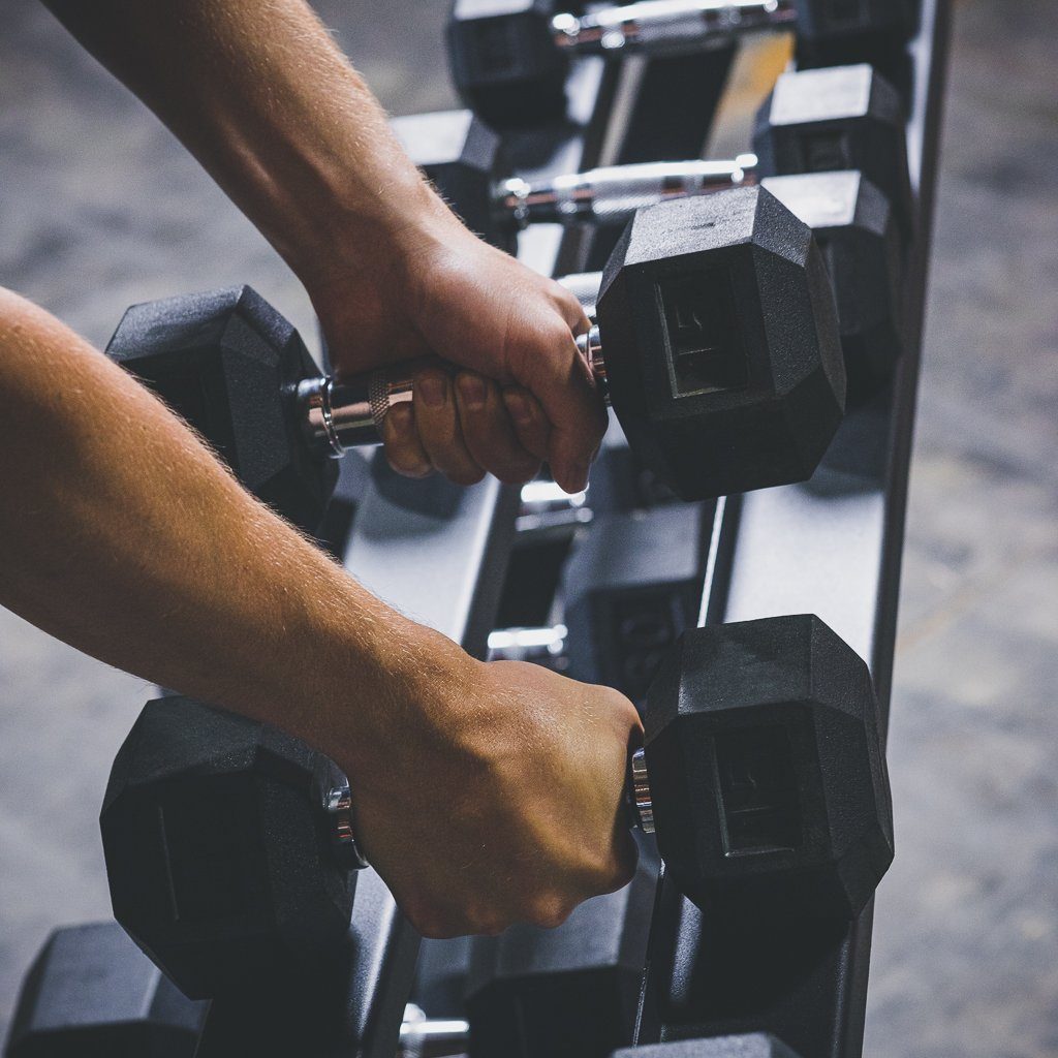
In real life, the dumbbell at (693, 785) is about 0.301 m long.
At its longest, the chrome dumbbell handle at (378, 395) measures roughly 0.137 m.
